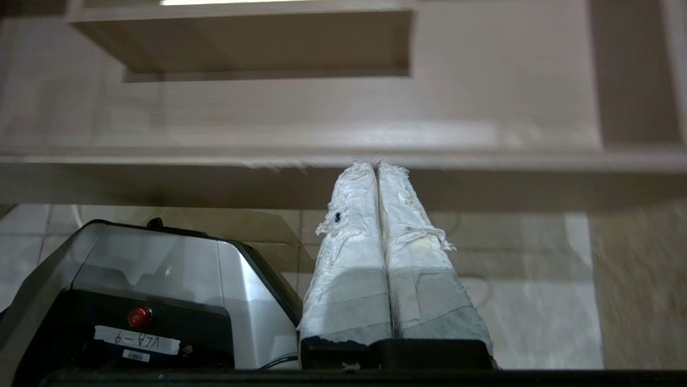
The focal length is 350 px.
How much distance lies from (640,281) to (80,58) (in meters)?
0.935

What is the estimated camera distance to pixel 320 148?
48.6 centimetres

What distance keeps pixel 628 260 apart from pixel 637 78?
315 millimetres

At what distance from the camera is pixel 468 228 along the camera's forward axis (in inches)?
26.86

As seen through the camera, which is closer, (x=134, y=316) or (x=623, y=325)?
(x=134, y=316)

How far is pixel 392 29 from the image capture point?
0.417 meters

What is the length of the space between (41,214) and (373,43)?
2.772 feet

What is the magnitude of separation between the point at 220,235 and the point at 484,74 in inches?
22.65

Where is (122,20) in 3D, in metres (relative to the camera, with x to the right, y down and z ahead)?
(-0.269, -0.211, 0.418)

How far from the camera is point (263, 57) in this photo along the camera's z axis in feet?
1.587

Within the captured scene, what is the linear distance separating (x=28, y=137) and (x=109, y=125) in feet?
0.436

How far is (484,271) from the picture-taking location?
0.662 metres

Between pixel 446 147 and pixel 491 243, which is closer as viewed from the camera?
pixel 446 147

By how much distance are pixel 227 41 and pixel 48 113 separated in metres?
0.331

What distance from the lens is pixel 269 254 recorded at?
2.356 ft

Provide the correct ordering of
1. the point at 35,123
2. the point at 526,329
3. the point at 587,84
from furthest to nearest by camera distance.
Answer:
the point at 526,329
the point at 35,123
the point at 587,84

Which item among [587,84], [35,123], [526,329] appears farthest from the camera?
[526,329]

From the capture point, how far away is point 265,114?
1.654ft

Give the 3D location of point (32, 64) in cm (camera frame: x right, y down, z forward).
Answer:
(-50.5, -21.1, 55.9)

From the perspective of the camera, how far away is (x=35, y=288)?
1.635ft

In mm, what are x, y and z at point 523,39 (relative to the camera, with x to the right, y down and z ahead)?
(246, -217, 484)

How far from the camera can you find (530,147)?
453 mm

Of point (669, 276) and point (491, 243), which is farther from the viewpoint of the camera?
point (491, 243)
